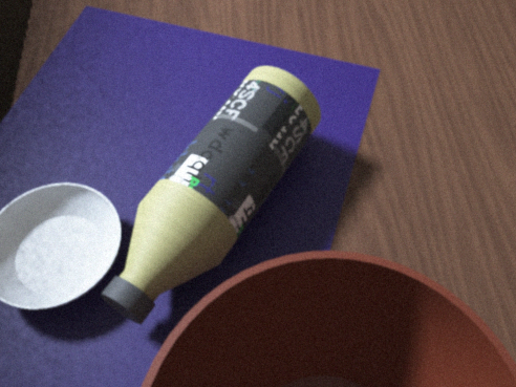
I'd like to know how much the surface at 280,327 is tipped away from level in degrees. 63
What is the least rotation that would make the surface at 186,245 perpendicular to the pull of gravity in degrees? 47
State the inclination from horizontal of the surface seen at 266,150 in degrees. 45
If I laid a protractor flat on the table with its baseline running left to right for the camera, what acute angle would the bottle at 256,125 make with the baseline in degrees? 58
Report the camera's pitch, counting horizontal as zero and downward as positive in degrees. 59
